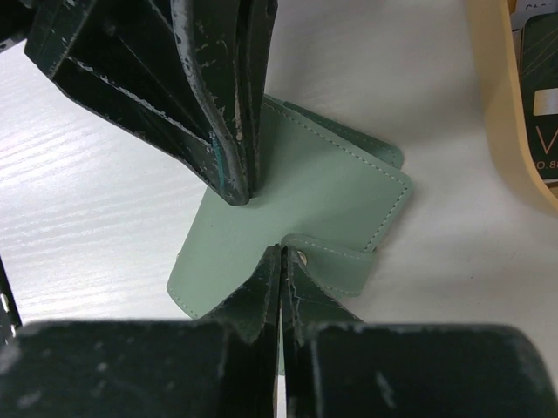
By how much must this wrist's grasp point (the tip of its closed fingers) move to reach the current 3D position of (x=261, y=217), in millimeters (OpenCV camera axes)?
(-8, -14, 11)

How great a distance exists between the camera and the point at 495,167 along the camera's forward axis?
0.152 meters

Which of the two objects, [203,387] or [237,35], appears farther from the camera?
[237,35]

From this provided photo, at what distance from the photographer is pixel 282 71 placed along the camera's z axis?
169mm

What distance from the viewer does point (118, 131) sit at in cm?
19.3

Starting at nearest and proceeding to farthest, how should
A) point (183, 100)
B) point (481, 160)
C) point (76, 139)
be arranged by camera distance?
point (183, 100) → point (481, 160) → point (76, 139)

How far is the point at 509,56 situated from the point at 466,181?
2.31 inches

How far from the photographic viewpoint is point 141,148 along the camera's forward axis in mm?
191

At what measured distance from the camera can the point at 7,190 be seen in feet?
0.705

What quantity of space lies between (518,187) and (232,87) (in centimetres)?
11.0

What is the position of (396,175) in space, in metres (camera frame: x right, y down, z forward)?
(0.046, -0.013, 0.145)

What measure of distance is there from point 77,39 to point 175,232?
11.3 centimetres

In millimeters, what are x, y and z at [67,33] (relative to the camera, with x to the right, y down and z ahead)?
(-51, -42, 91)

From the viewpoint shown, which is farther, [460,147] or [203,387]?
[460,147]

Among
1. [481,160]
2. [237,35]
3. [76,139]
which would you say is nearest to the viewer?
[237,35]

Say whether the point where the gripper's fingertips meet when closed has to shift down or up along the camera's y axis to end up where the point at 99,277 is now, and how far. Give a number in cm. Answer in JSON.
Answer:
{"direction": "down", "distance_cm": 2.0}

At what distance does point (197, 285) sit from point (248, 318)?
3.99 inches

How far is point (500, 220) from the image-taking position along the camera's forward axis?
0.510ft

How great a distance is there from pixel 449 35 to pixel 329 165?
2.84 inches

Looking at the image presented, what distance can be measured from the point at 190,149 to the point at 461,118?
11.0 centimetres

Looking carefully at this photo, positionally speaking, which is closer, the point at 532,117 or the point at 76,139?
the point at 532,117

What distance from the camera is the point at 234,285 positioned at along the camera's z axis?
168 millimetres

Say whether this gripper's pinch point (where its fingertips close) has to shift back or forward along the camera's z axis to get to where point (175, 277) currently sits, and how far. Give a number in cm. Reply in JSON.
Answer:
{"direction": "forward", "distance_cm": 3.0}

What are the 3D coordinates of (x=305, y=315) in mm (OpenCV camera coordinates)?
(6, 22, 79)

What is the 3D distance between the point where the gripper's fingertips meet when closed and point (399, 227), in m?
0.056

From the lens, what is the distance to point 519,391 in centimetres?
2.9

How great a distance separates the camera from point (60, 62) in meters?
0.104
